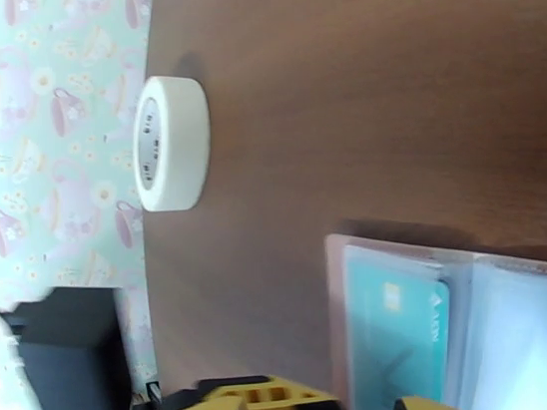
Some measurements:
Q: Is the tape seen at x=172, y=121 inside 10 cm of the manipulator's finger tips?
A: No
